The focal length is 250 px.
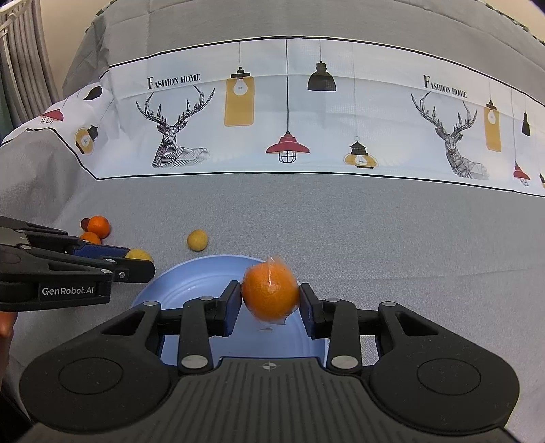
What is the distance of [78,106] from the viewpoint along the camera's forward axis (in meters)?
0.43

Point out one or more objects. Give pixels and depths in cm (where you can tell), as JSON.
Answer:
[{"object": "yellow fruit", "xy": [139, 254]}, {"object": "blue plate", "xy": [191, 283], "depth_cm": 27.2}]

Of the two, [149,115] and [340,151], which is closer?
[340,151]

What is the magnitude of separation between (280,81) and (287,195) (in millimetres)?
258

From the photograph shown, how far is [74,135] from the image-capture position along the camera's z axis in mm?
395

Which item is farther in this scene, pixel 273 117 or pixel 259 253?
pixel 273 117

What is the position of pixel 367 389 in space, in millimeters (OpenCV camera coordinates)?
(22, 37, 47)

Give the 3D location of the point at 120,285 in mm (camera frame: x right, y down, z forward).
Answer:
(-194, 74, 282)

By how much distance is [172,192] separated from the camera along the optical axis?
413mm

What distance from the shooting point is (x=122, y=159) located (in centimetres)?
49.5

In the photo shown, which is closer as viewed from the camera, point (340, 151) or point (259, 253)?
point (259, 253)

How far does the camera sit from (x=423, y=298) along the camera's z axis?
0.817 feet

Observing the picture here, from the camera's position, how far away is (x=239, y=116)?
484 mm

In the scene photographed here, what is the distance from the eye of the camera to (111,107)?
19.32 inches

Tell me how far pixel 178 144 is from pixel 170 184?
0.401 feet

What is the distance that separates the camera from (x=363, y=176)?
0.41 meters

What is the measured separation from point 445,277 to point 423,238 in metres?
0.07

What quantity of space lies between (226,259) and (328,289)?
0.12m
